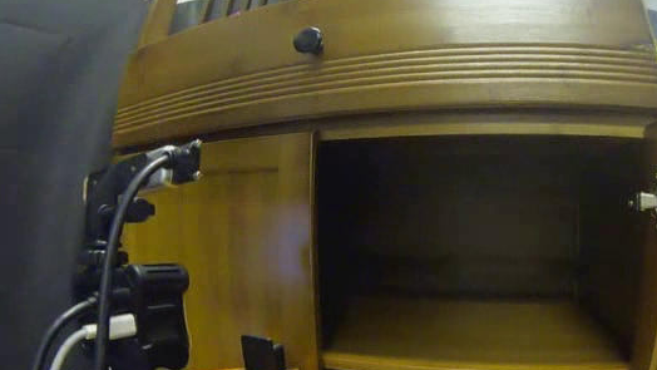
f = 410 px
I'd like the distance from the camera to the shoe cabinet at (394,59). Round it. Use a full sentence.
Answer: The camera sees the shoe cabinet at (394,59) at a depth of 31 cm.
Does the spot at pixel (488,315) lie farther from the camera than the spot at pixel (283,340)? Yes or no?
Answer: yes
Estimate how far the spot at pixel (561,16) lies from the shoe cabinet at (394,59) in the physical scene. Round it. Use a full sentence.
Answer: The 3D distance between the shoe cabinet at (394,59) and the spot at pixel (561,16) comes to 14 cm.
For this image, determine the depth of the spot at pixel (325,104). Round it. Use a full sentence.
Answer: The z-distance from the camera to the spot at pixel (325,104) is 33 cm.
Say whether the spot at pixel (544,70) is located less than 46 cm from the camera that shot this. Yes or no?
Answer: yes
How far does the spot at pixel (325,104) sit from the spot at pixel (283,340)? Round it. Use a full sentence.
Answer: The real-world distance between the spot at pixel (283,340) and the spot at pixel (325,104) is approximately 23 cm.
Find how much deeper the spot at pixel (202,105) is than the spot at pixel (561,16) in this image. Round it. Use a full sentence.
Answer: The offset in depth of the spot at pixel (202,105) relative to the spot at pixel (561,16) is 12 cm.
